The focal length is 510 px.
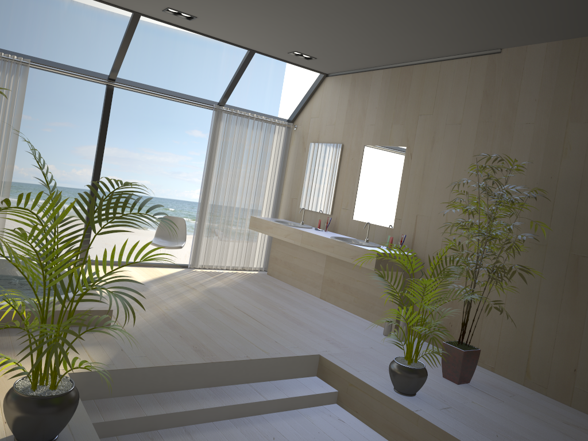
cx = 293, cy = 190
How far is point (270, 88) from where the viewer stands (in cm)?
1710

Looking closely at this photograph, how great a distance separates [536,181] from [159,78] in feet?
45.4

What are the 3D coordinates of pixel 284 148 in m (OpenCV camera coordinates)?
(-0.13, -0.57, 7.02)

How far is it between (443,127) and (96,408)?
378 cm

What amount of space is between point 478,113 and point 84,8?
13738mm

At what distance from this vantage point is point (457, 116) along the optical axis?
4821mm

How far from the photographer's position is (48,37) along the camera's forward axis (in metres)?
14.5

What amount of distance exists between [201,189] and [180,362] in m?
3.25

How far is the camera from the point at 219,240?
6.60 metres

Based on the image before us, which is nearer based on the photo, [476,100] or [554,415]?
[554,415]

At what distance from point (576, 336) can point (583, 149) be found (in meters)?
1.39

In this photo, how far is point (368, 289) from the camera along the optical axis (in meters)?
5.32

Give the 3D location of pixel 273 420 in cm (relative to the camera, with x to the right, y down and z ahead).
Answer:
(-14, 150, 331)

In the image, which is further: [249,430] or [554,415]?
[554,415]

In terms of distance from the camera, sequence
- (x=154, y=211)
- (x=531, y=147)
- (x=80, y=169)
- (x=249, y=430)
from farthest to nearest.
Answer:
(x=154, y=211) → (x=80, y=169) → (x=531, y=147) → (x=249, y=430)

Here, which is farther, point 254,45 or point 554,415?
point 254,45

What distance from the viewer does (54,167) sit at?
1490 cm

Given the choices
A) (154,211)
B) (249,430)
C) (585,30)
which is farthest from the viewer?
(154,211)

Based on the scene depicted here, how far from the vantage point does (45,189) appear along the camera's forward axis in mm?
14833

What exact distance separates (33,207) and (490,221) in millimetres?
3279

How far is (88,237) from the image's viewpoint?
5775mm

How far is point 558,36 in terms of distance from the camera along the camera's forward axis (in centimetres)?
401

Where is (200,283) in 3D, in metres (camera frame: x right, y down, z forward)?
(-1.06, 1.06, 5.72)
